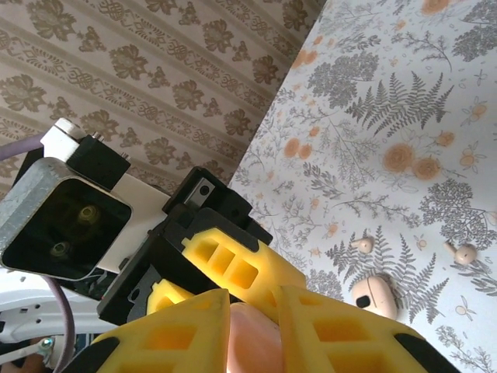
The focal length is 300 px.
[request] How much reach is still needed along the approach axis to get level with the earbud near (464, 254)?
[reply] About 6.7 in
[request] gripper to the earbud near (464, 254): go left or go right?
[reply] Right
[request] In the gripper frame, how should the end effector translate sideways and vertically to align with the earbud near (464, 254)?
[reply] 8.4 in to the right, 4.6 in down
